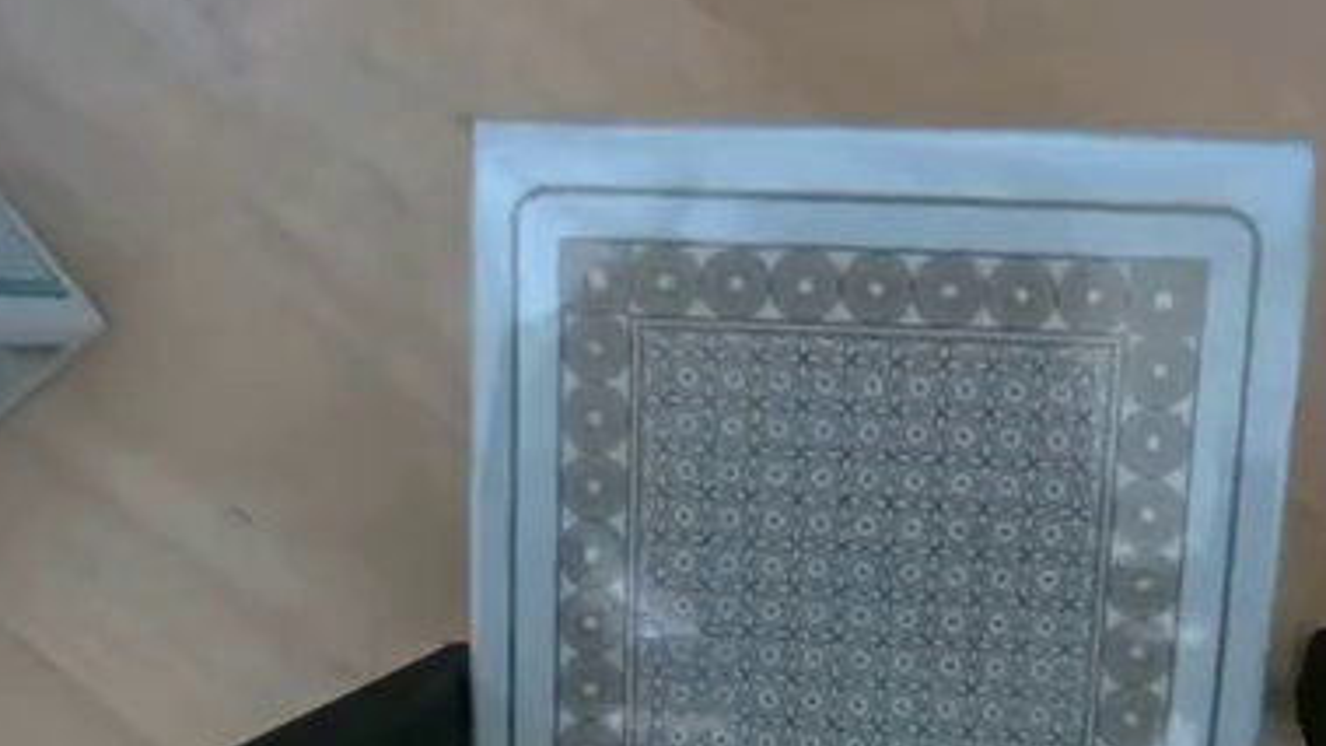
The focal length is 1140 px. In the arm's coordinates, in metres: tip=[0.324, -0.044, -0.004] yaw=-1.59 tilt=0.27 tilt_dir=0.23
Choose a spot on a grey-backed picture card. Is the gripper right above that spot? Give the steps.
Grey-backed picture card: pixel (890, 373)
Going straight down, the gripper lands at: (897, 671)
Gap right in the picture ≈ -0.001 m
Gap up in the picture ≈ 0.028 m
Picture right, in the arm's axes = (cos(yaw), sin(yaw)) = (cos(-1.59), sin(-1.59)) = (-0.019, -1.000)
Picture up, in the arm's axes = (-sin(yaw), cos(yaw)) = (1.000, -0.019)
Move = gap right * picture right + gap up * picture up = -0.001 * (-0.019, -1.000) + 0.028 * (1.000, -0.019) = (0.028, 0.000) m
Goal = tip + move = (0.324, -0.044) + (0.028, 0.000) = (0.352, -0.044) m
Length of the move = sqrt(0.028^2 + 0.000^2) = 0.028 m
Lined up (within 0.02 m)? 0.028 >= 0.02, so no
